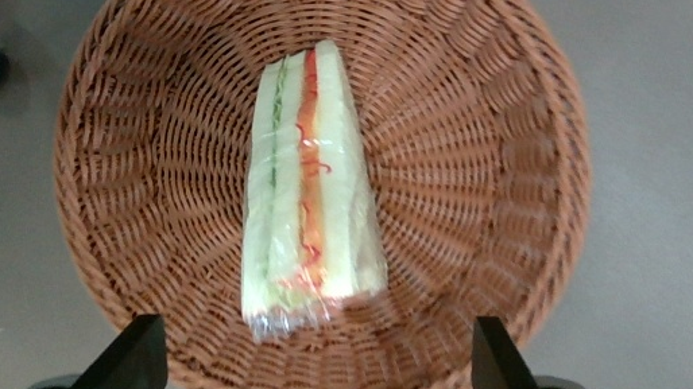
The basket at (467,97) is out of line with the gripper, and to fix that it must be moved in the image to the left.
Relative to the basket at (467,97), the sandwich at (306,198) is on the left in the image.
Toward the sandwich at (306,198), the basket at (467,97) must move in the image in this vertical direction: down.
